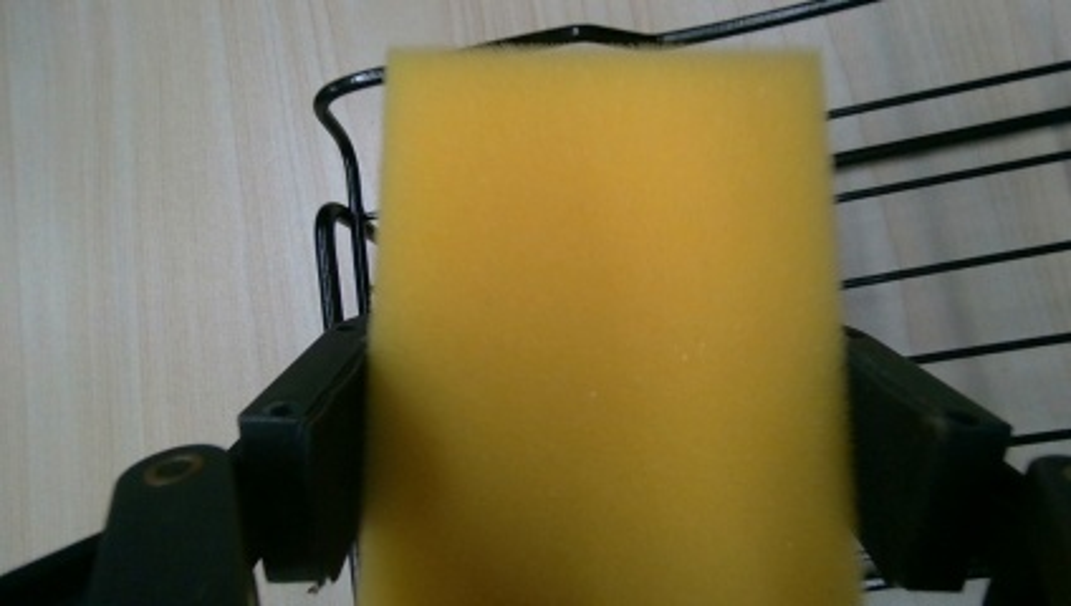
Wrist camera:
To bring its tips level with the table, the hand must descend 4.1cm.
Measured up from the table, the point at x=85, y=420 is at 0.0cm.
